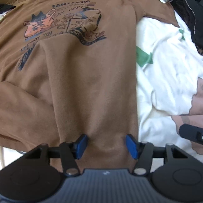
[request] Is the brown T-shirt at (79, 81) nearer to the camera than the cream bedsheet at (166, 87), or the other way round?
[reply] brown T-shirt
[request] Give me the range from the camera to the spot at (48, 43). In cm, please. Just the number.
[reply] 14.6
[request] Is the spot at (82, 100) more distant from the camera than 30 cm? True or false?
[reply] false
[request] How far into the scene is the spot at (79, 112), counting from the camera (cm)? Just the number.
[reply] 15.3
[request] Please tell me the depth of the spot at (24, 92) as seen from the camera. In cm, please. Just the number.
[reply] 15.0
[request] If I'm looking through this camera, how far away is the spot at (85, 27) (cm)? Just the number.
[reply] 18.7
